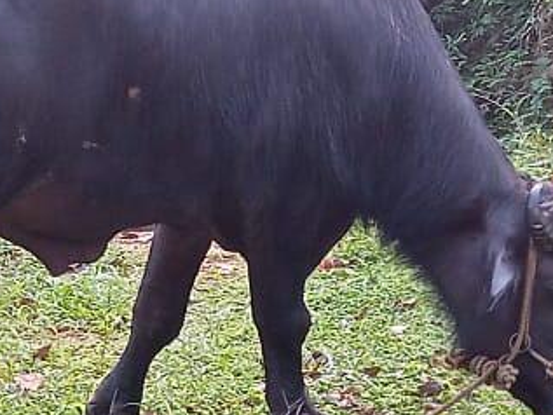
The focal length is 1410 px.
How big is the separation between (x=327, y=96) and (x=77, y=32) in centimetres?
71

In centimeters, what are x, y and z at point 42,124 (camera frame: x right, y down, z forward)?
(-55, -20, 331)

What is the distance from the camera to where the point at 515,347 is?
379 centimetres

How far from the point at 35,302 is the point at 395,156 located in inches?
78.6

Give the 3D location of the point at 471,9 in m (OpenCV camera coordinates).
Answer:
(1.34, -1.36, 9.65)

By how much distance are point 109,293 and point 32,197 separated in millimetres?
1910

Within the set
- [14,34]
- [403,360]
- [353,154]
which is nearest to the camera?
[14,34]

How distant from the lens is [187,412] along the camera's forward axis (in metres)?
4.18

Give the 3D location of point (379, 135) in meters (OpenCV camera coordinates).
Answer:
(0.28, -0.20, 3.81)

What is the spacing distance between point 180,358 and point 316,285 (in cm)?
95

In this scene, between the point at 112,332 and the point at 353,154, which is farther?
the point at 112,332

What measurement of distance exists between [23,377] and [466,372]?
59.6 inches

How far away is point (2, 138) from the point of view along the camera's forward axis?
3.23 meters

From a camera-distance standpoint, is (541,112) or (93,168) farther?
(541,112)

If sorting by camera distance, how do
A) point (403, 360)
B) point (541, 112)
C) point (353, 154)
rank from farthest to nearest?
point (541, 112) → point (403, 360) → point (353, 154)

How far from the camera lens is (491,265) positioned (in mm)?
3838

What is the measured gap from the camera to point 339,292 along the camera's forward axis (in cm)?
534

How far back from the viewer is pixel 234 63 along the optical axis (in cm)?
357

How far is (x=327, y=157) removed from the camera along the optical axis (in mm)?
3708

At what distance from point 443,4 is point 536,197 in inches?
251

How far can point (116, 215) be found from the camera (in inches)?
143

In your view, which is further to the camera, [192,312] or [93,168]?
[192,312]

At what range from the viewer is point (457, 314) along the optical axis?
3.89 m
